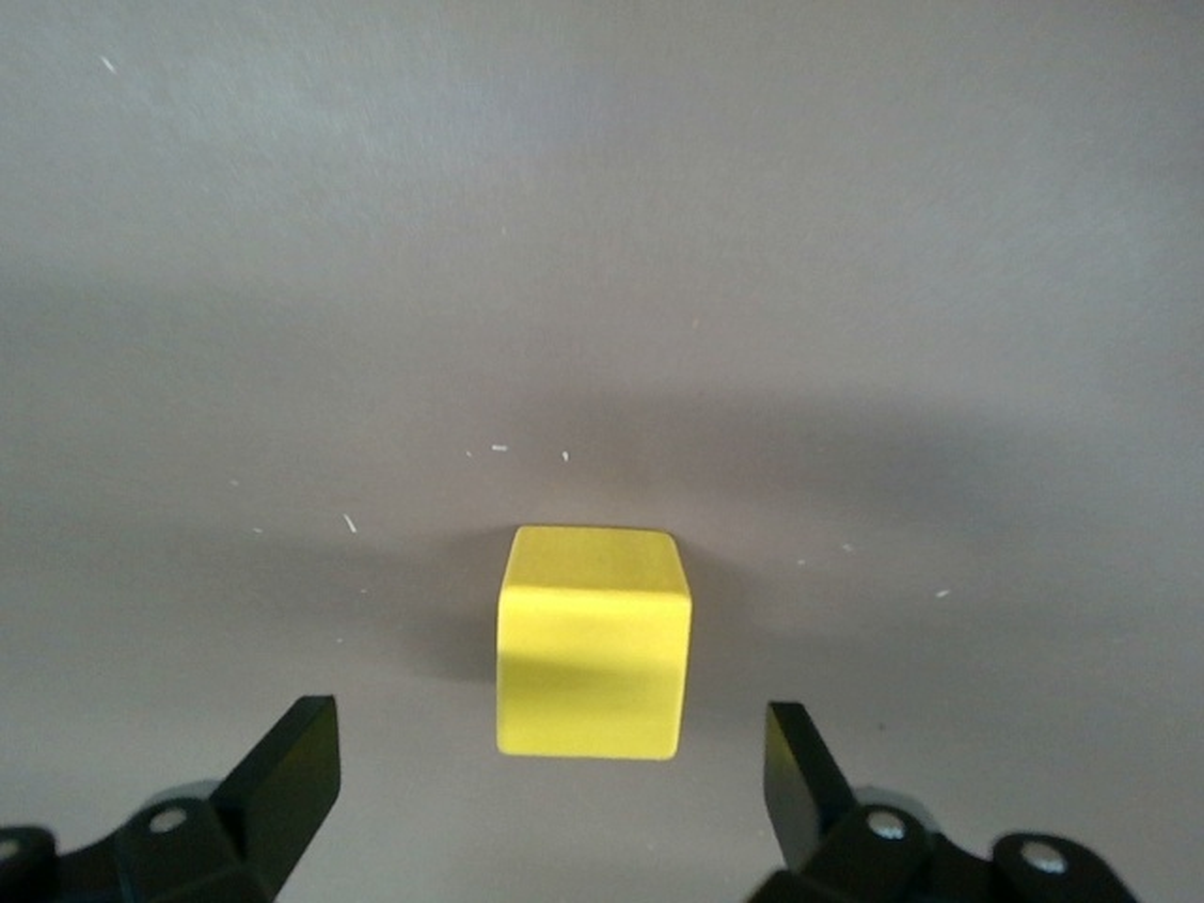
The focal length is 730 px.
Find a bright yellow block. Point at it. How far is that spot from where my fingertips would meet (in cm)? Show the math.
Where the fingertips would meet: pixel (558, 719), depth ≈ 16.4 cm
Bright yellow block: pixel (595, 597), depth ≈ 19.1 cm
Ahead = object depth - fingertip depth = 19.1 - 16.4 = 2.7 cm
Right of the fingertips ≈ 0.8 cm
Down from the fingertips ≈ -2.2 cm
Straight-line distance = √(ahead² + right² + down²) = √(2.7² + 0.8² + (-2.2)²) = 3.6 cm
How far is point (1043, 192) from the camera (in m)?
0.208
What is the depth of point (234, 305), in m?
0.215
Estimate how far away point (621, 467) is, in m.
0.229
